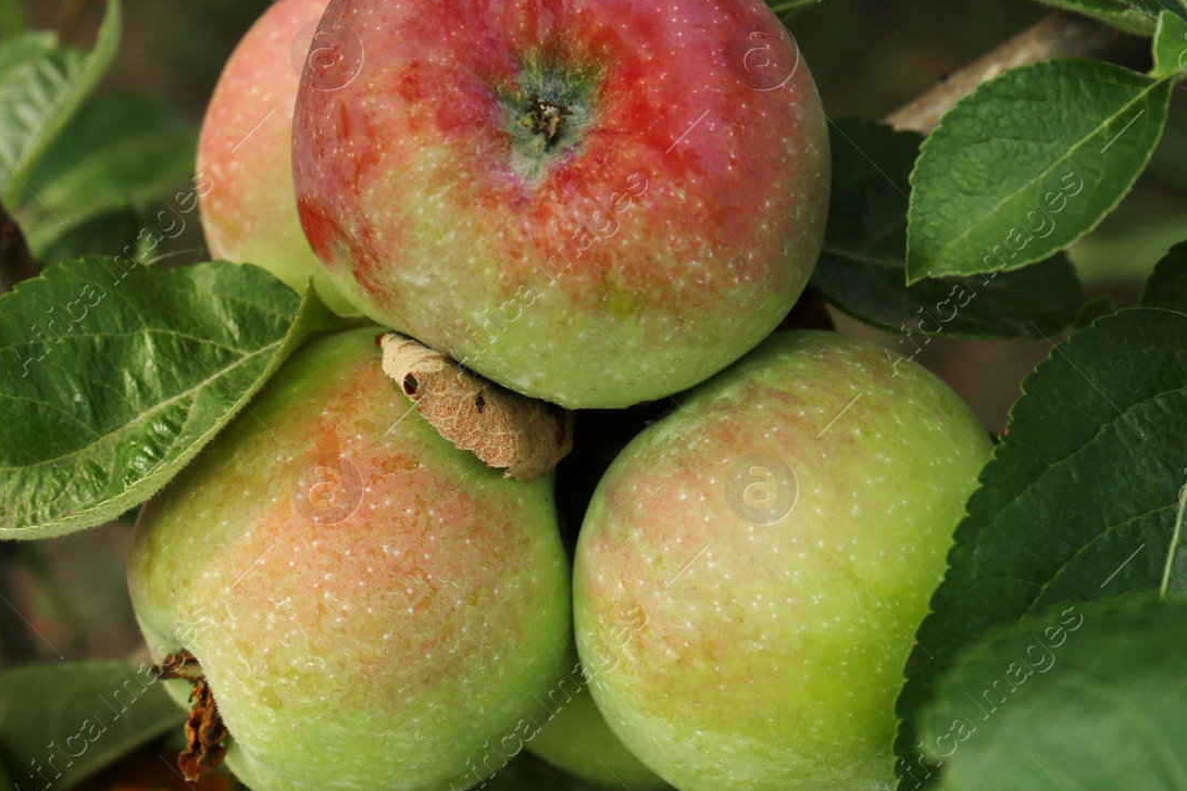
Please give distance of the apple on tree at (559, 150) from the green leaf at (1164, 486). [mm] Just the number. 95
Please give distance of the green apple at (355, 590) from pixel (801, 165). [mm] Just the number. 84
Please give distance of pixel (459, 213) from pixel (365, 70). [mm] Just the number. 23
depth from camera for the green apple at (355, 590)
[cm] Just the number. 24.9
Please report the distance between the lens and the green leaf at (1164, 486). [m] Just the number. 0.248
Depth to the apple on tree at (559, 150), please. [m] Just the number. 0.243
